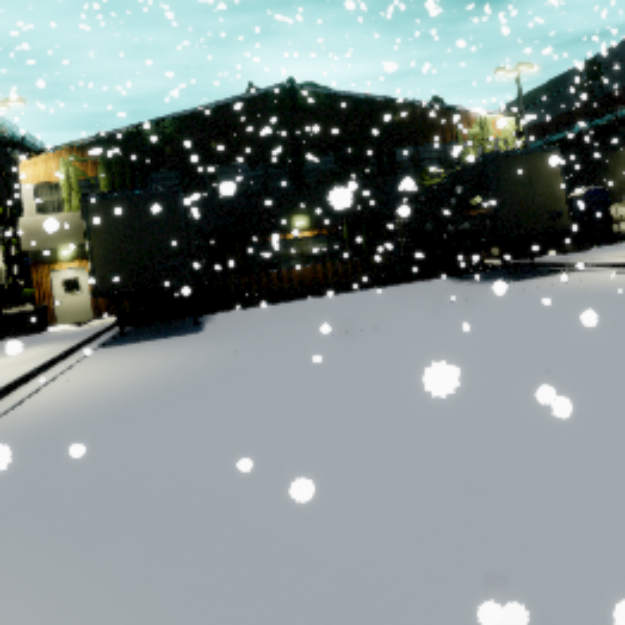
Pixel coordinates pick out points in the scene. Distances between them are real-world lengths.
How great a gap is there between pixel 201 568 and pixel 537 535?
7.17 feet

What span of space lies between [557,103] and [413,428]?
46309 millimetres

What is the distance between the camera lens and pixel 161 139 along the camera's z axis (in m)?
37.4

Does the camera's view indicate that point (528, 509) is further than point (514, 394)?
No

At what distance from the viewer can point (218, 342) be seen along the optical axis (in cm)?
1959

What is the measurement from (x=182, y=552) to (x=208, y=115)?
34.0 meters

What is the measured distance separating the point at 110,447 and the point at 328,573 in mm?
5391

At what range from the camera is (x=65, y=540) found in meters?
6.62

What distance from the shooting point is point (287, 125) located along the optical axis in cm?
3787

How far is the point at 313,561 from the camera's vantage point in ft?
16.9

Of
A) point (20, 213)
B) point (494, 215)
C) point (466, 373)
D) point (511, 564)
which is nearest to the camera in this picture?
point (511, 564)

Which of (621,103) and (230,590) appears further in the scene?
(621,103)

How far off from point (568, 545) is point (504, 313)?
11.9m

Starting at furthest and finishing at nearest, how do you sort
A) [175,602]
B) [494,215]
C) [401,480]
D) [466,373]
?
1. [494,215]
2. [466,373]
3. [401,480]
4. [175,602]

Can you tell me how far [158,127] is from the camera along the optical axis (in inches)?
1473

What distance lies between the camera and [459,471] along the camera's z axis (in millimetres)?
6312

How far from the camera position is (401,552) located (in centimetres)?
499

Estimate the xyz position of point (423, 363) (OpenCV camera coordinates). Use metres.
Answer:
(1.74, 0.74, 11.65)

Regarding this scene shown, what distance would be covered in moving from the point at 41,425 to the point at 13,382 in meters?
4.16

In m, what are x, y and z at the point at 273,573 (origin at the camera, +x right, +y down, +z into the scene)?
(-0.18, 1.57, 5.11)

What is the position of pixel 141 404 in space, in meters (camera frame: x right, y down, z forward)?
(-2.38, 1.27, 12.37)

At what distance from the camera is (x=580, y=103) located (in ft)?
149

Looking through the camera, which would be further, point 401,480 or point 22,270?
point 22,270
